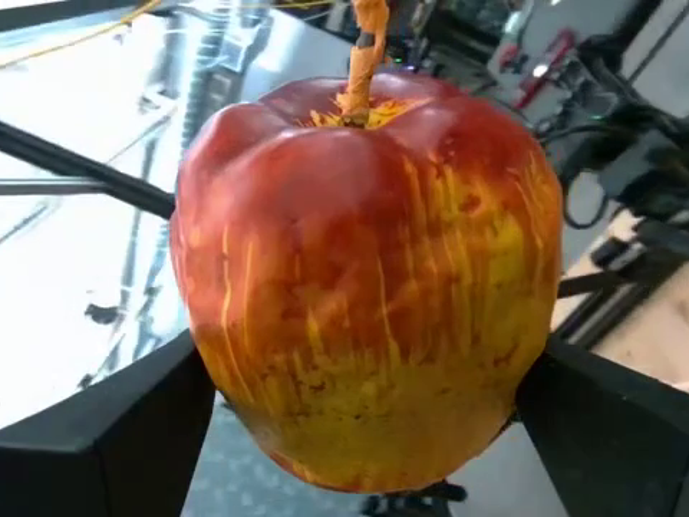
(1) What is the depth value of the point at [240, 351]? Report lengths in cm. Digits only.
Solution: 7.6
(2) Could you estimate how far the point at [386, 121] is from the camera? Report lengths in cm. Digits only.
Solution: 8.2
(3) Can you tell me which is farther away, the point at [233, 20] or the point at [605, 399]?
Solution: point at [233, 20]
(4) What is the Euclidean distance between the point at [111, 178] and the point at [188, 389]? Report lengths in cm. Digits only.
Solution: 69.0
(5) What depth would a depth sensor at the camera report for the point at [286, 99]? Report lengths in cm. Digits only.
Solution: 8.9
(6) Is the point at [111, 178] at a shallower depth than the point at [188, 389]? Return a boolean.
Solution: False
